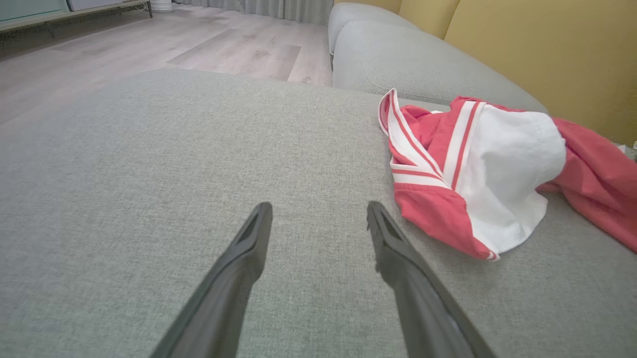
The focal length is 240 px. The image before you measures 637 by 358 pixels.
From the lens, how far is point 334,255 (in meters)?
0.166

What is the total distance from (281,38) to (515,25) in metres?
1.932

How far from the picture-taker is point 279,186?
20.3 centimetres

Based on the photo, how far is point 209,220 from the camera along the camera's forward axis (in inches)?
6.80

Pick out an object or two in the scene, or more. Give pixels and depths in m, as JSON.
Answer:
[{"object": "garment", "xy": [487, 169], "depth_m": 0.195}, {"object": "yellow backrest", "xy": [547, 45], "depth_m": 0.719}]

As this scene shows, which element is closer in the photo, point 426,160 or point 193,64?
point 426,160

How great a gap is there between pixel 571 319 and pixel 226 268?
0.228 metres

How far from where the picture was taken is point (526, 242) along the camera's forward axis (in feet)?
0.638

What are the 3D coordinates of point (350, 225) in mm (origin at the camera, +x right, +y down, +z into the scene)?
(24, 27, 184)

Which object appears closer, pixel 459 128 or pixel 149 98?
pixel 459 128

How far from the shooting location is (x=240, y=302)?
0.070 m

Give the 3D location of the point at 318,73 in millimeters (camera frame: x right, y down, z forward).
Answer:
(-5, -797, 1638)

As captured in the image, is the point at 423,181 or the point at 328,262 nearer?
the point at 328,262

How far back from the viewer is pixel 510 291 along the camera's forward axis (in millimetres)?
165

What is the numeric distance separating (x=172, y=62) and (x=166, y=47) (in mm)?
315

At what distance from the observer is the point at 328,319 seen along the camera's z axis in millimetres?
140

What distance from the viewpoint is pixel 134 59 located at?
136.4cm

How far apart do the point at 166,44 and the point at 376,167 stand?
6.809 feet
